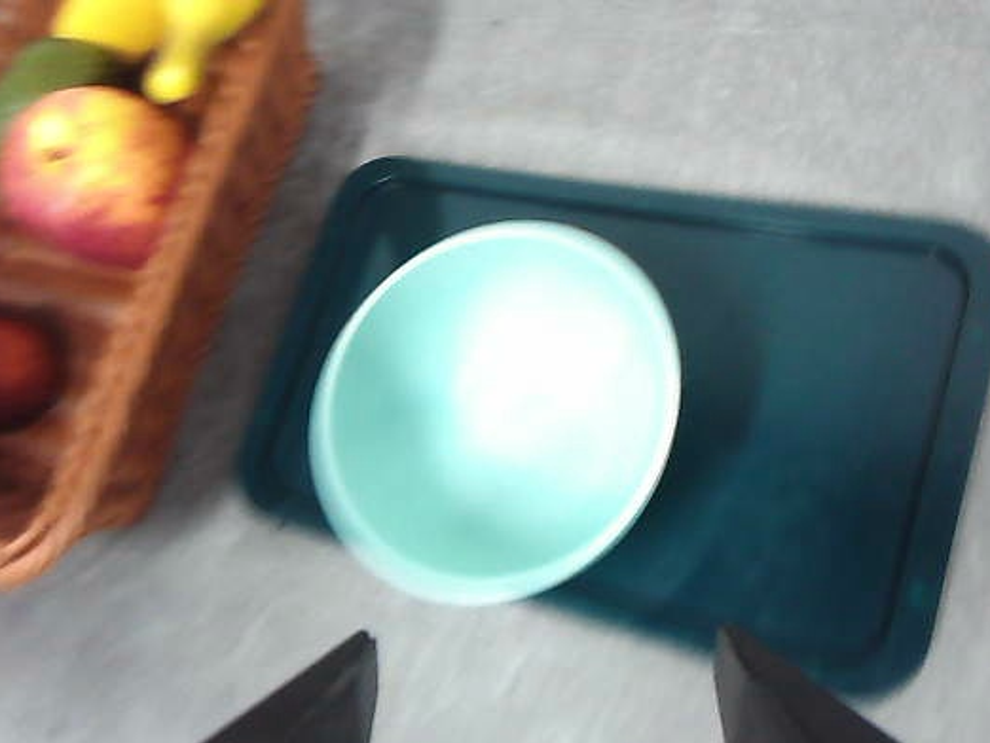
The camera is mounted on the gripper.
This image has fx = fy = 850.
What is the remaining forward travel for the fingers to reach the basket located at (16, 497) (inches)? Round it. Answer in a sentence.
To be level with the basket located at (16, 497), the gripper must still advance 9in.

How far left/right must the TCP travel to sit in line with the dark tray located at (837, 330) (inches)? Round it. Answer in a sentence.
Centering the tool tip on the dark tray located at (837, 330) calls for a sideways translation of 4in right.

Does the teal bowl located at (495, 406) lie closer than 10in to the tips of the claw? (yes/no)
yes

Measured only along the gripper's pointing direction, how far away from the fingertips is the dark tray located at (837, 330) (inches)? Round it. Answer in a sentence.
Along where the gripper points, the separation between its tips and the dark tray located at (837, 330) is 7in.

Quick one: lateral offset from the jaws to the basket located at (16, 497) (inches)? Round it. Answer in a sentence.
To line the gripper up with the basket located at (16, 497), it needs to move 9in left.

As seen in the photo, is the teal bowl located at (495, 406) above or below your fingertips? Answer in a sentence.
In the photo, the teal bowl located at (495, 406) is above the fingertips.

